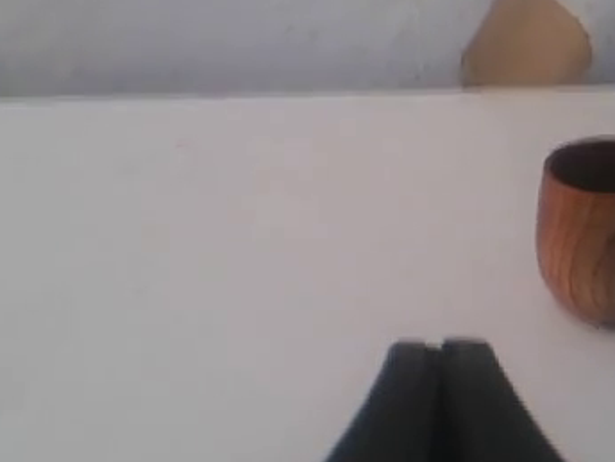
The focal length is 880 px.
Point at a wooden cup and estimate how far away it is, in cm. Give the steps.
Location: (612, 213)
Edge pixels: (610, 138), (610, 325)
Span in pixels = 325 − 138 = 187 px
Physical span ≈ 9.2 cm
Depth = focal length × physical span ÷ span in pixels = 880 × 9.2 ÷ 187 = 43.3 cm
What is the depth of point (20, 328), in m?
0.462
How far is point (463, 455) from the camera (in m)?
0.090
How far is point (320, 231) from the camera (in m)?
0.528
